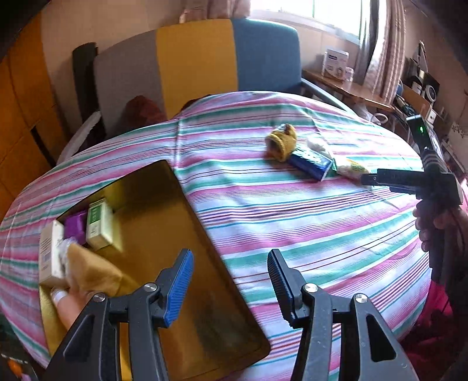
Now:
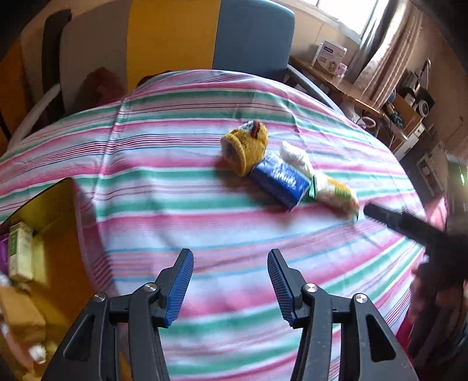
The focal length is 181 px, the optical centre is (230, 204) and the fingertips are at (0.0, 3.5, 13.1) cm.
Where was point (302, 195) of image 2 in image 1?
[326, 168]
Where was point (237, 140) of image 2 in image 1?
[276, 136]
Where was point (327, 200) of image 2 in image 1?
[346, 173]
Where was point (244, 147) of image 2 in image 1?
[281, 141]
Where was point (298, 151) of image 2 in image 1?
[320, 142]
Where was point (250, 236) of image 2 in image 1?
[295, 197]
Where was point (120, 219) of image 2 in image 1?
[201, 191]
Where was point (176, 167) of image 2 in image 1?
[236, 159]
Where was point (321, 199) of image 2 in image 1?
[341, 172]
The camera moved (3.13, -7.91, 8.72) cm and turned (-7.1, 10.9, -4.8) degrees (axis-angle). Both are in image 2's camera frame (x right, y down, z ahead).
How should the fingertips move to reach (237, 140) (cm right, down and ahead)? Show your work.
Same point in image 1: (276, 136)
Lens distortion: too large to triangulate
Depth ≈ 22.8 cm
Right of the camera ≈ 0.9 cm
Down from the camera ≈ -8.5 cm
Offset = (right, down, depth) - fingertips = (0.9, -8.5, 22.8) - (0.0, 3.5, 13.1) = (0.9, -12.0, 9.7) cm
Between the fingers? no
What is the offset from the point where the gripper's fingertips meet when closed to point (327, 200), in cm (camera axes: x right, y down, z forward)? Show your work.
Same point in image 1: (346, 173)
Lens distortion: too large to triangulate
Depth ≈ 25.0 cm
Right of the camera ≈ 15.0 cm
Down from the camera ≈ -0.7 cm
Offset = (right, down, depth) - fingertips = (15.0, -0.7, 25.0) - (0.0, 3.5, 13.1) = (15.0, -4.2, 11.9) cm
Between the fingers? no
